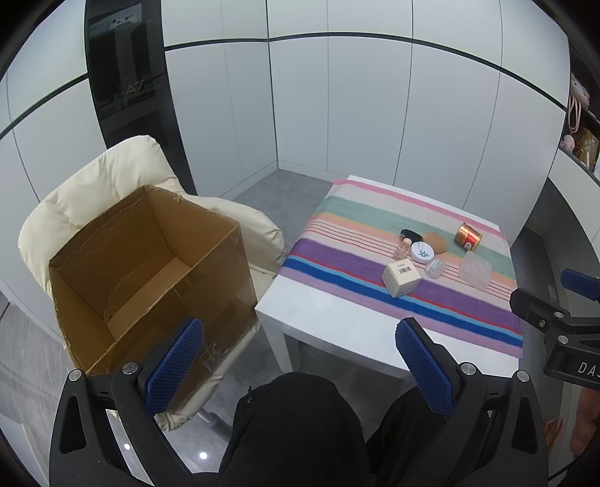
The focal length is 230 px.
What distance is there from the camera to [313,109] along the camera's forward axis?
1259 mm

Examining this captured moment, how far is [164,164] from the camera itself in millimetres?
542

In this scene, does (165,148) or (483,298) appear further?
(165,148)

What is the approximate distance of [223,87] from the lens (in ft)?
3.259

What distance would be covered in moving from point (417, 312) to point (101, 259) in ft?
2.117

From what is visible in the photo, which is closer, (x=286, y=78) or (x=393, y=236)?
(x=393, y=236)

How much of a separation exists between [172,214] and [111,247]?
0.553 feet

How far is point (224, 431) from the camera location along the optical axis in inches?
21.04

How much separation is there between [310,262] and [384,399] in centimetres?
60.1

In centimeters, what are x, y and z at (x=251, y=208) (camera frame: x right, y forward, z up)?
(-10.1, 48.0, 9.4)

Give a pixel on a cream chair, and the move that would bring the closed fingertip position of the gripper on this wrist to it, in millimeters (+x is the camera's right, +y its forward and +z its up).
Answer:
[112,180], offset (-514, 329, 236)

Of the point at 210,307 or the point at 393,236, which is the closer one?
the point at 210,307

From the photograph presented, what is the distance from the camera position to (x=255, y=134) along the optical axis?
54.41 inches

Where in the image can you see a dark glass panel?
[123,74]

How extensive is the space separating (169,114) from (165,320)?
1.064m

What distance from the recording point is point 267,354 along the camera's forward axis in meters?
0.775

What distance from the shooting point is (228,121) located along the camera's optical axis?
1.153 m

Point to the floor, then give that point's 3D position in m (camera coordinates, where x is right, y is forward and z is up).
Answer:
[277, 187], at (-0.147, 1.551, 0.453)

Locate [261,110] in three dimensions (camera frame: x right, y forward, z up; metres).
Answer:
(-0.248, 1.326, 0.957)

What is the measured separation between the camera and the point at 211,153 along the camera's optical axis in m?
1.161

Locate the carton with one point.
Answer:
(400, 278)
